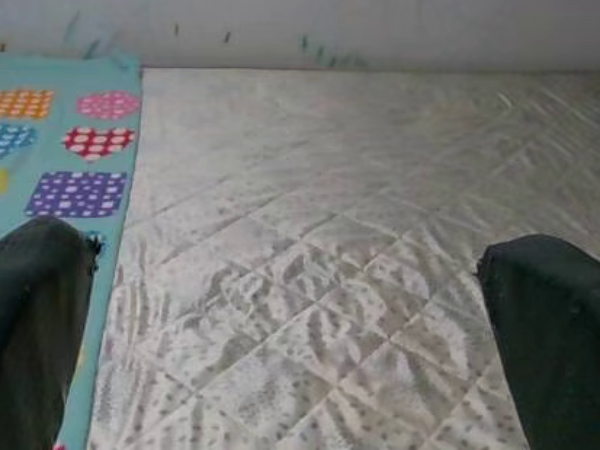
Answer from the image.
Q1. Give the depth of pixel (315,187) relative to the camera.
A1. 90.5 cm

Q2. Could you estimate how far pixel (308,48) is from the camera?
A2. 137.7 cm

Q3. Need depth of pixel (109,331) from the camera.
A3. 60.5 cm

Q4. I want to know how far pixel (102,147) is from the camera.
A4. 95.2 cm

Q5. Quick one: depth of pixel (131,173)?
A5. 89.2 cm

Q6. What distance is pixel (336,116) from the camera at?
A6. 115.0 cm

